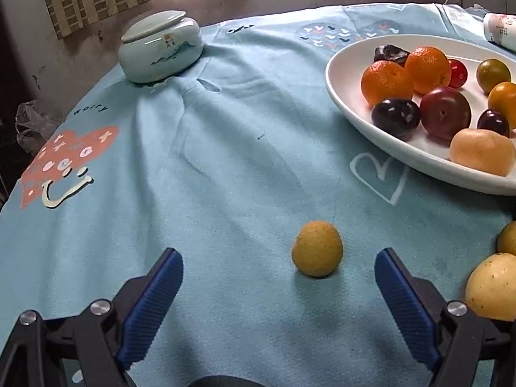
<question>What gripper opening do I need for the tan round fruit at <317, 252> (inches)?</question>
<answer>~1.0 inches</answer>
